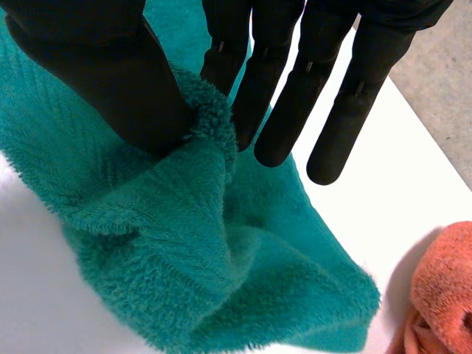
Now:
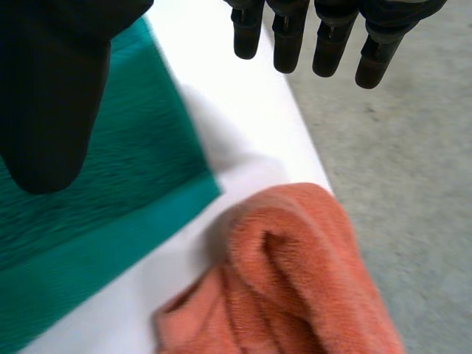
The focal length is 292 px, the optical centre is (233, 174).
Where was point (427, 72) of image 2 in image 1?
out of view
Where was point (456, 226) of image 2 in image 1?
out of view
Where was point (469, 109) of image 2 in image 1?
out of view
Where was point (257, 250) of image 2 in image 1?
[460, 328]
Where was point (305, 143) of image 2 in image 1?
[440, 163]
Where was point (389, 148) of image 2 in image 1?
out of view
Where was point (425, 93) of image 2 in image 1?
out of view
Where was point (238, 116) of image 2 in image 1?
[380, 168]
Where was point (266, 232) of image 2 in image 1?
[467, 313]
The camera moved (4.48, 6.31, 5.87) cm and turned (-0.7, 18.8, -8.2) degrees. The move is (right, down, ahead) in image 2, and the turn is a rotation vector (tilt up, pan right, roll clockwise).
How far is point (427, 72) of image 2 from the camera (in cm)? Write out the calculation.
Match in image 1: out of view, so can't triangulate
Depth ≈ 42.5 cm
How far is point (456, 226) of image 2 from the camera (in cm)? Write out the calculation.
Match in image 1: out of view, so can't triangulate
Depth ≈ 45.6 cm
